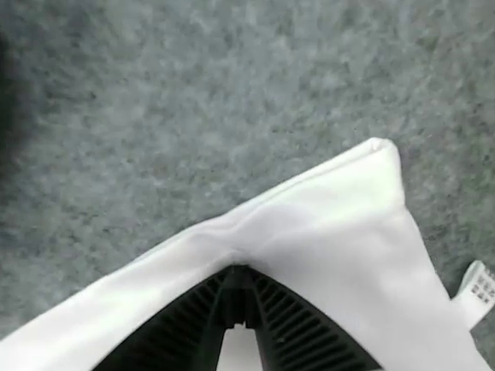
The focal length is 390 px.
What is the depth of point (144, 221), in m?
0.112
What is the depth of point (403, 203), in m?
0.109
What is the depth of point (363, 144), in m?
0.104
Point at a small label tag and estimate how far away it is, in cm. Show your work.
Pixel: (479, 286)
Edge pixels: (461, 305), (493, 273)
Size in the image = √((493 − 461)² + (305 − 273)²) = 45 px
Physical size ≈ 1.4 cm
Distance = focal length × physical size / size in the image = 390 × 1.4 / 45 = 12.1 cm
